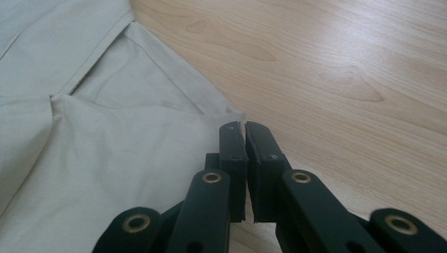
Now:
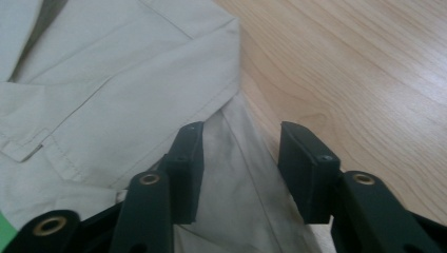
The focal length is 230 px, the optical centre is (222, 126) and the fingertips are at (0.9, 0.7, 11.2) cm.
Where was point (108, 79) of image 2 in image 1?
[19, 33]
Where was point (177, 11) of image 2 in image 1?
out of view
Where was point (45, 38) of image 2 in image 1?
out of view
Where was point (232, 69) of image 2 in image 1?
[125, 3]
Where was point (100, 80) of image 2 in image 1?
[13, 36]
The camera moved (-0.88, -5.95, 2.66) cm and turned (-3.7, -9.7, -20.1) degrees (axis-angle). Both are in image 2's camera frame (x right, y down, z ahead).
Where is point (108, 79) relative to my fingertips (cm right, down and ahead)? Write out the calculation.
Same point in image 1: (19, 33)
Lens distortion: small
With the camera's turn undone = (19, 33) rotated by (3.7, 9.7, 20.1) degrees = (115, -27)
Shift in y = -27 - 79 = -106 px
Pixels from centre = -27 - 126 = -153 px
Depth = (focal length * move down - pixels from centre * move ahead) / shift = (230 * (-5.95) - (-153) * 2.66) / (-106) = (-1368.5 - (-406.98)) / (-106) = -961.52 / (-106) = 9.1 cm
Right of the camera = (x - centre x) * depth / focal length = (108 - 222) * 9.1 / 230 = -4.5 cm
Down from the camera = (y - centre y) * depth / focal length = (79 - 126) * 9.1 / 230 = -1.9 cm
From the fingertips = (right, down, depth) - fingertips = (-4.5, -1.9, 9.1) - (0.9, 0.7, 11.2) = (-5.4, -2.6, -2.1) cm
If I closed now, would that point be between the fingertips? no
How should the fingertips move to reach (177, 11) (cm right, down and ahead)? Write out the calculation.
Same point in image 1: out of view, so can't triangulate
Depth by eye: about 12.1 cm
Right of the camera = (x - centre x) * depth / focal length = (177 - 222) * 12.1 / 230 = -2.4 cm
Down from the camera = (y - centre y) * depth / focal length = (11 - 126) * 12.1 / 230 = -6.0 cm
From the fingertips = (right, down, depth) - fingertips = (-2.4, -6.0, 12.1) - (0.9, 0.7, 11.2) = (-3.3, -6.7, 0.9) cm
If I closed now, would that point be between the fingertips? no
